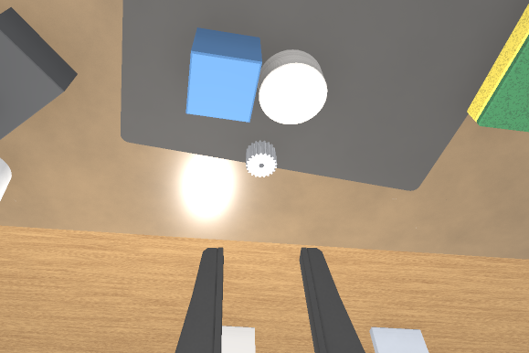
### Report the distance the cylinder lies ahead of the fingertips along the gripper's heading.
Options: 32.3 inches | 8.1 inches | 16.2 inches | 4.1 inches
8.1 inches

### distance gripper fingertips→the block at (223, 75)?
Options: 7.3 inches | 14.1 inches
7.3 inches

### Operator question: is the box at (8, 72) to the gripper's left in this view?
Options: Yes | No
Yes

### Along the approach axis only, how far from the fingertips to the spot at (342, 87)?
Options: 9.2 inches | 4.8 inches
9.2 inches

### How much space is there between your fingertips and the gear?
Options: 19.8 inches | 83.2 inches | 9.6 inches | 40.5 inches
9.6 inches

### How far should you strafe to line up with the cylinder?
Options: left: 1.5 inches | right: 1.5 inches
right: 1.5 inches

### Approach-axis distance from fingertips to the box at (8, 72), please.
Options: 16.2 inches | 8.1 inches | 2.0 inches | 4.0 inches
8.1 inches

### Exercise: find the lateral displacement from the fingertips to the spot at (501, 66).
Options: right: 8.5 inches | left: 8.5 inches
right: 8.5 inches

